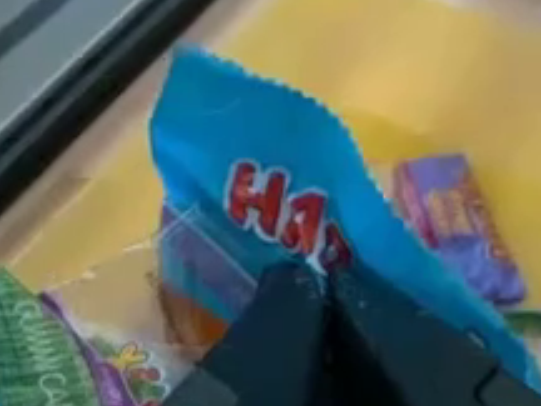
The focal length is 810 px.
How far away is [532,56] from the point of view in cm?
30.1

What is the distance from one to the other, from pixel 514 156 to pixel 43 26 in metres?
1.64

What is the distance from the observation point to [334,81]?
1.187 ft

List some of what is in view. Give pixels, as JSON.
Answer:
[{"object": "blue multicolour candy packet", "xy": [269, 199]}]

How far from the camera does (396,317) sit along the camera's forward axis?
0.09 meters

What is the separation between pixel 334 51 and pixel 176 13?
0.10 metres

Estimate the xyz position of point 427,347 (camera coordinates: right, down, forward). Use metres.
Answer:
(0.015, 0.014, 0.081)

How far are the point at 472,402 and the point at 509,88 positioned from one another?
267 mm

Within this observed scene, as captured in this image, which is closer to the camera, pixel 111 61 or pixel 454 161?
pixel 454 161

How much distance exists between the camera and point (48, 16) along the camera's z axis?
182.9cm

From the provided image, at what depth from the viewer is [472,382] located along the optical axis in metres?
0.07

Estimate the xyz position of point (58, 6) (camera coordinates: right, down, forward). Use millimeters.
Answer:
(-493, -458, 1853)

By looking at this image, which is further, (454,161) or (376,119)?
(376,119)

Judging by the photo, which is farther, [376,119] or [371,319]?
[376,119]

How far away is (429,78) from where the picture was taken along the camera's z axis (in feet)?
1.11

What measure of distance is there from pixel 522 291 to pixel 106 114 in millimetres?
199

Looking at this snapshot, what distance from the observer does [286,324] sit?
8.6 cm

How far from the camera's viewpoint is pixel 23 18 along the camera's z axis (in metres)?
1.83
